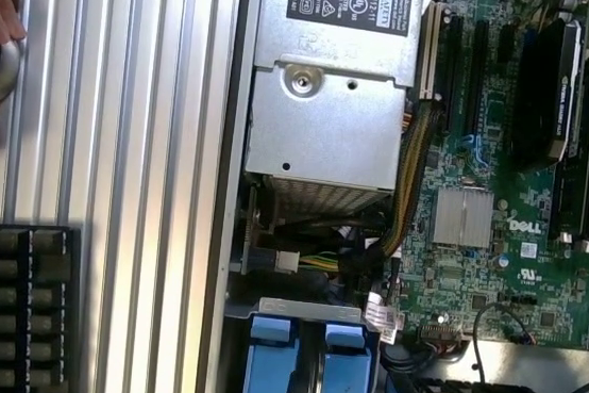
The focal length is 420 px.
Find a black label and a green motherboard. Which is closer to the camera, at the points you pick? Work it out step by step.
Black label: pixel (384, 14), depth ≈ 17.2 cm
Green motherboard: pixel (564, 289), depth ≈ 33.6 cm
Compare the depths: 17.2 < 33.6
Answer: black label
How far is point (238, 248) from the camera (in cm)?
19.7
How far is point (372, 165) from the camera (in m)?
0.174
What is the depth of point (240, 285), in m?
0.211
